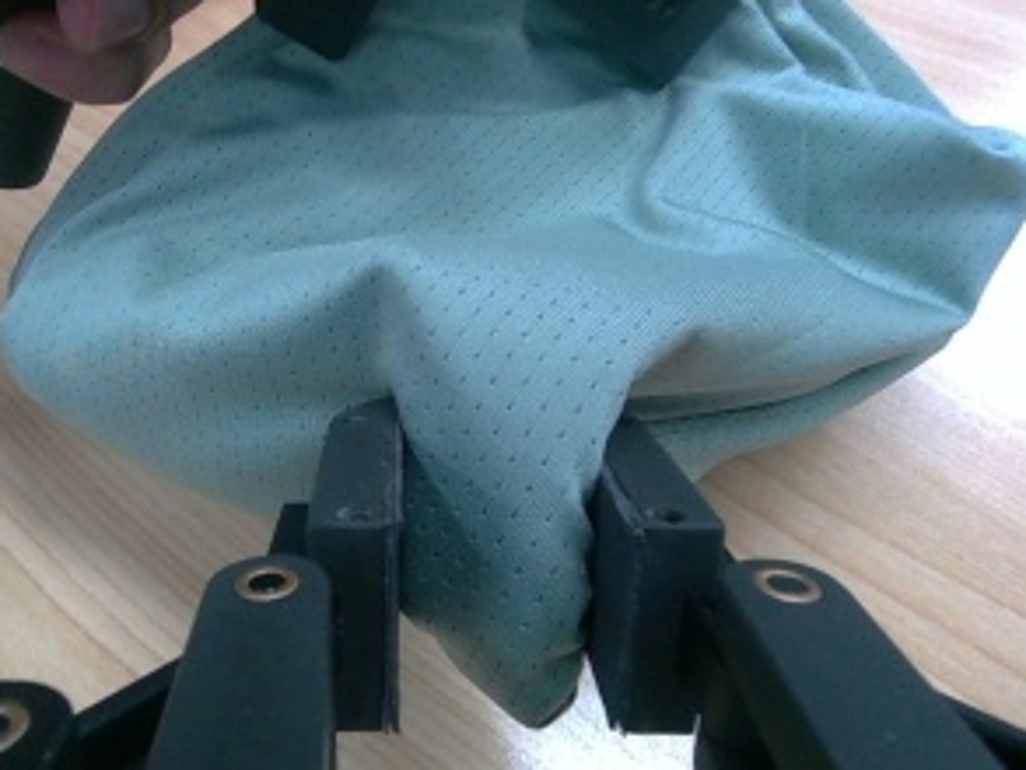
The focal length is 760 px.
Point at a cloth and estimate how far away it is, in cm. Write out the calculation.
Position in the image: (548, 183)
Opposite edges: (225, 43), (765, 443)
Span in pixels = √((765 - 225)² + (443 - 43)²) = 672 px
Physical span ≈ 11.2 cm
Distance from the camera = focal length × physical span / span in pixels = 760 × 11.2 / 672 = 12.7 cm
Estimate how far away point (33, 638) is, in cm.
14.7
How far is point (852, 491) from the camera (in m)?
0.170
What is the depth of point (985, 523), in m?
0.166
